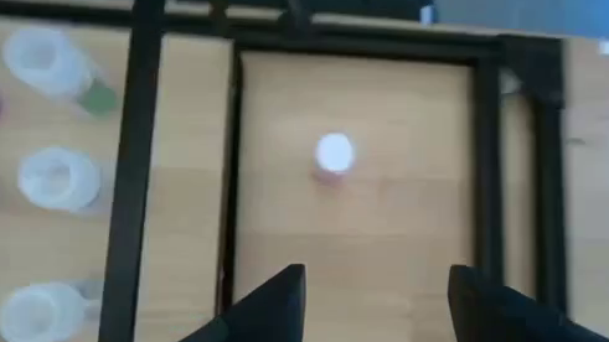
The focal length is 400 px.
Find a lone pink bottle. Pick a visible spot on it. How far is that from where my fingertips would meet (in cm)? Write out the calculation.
Where the fingertips would meet: at (386, 278), depth ≈ 10.9 cm
Lone pink bottle: at (334, 155), depth ≈ 27.5 cm
Ahead = object depth - fingertip depth = 27.5 - 10.9 = 16.6 cm
Right of the fingertips ≈ -2.0 cm
Down from the fingertips ≈ -5.6 cm
Distance = sqrt(ahead^2 + right^2 + down^2) = sqrt(16.6^2 + (-2.0)^2 + (-5.6)^2) = 17.6 cm
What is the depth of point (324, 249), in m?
0.326
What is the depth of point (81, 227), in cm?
26.3
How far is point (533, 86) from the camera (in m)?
0.332
